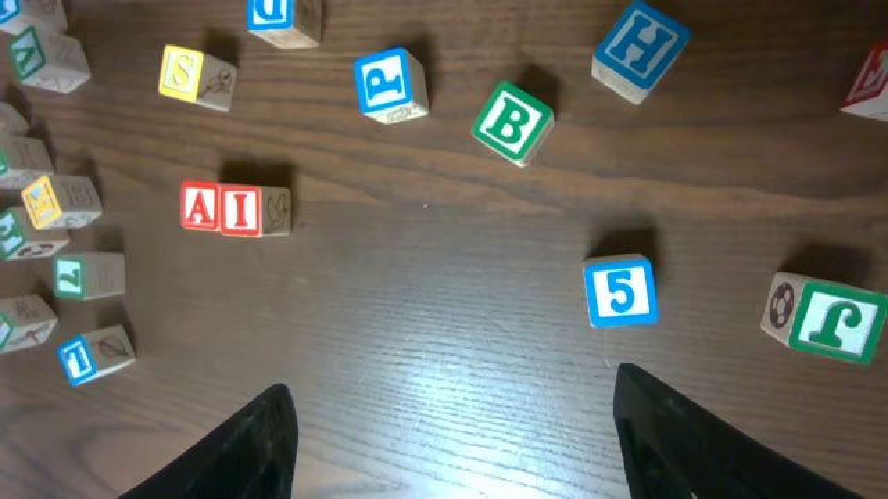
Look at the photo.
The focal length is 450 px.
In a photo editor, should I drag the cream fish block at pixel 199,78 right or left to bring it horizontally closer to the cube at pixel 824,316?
Right.

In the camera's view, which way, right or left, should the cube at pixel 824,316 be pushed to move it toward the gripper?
Left.

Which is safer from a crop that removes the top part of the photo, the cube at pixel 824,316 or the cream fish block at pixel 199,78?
The cube.

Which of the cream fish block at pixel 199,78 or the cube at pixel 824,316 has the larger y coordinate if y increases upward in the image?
The cream fish block.

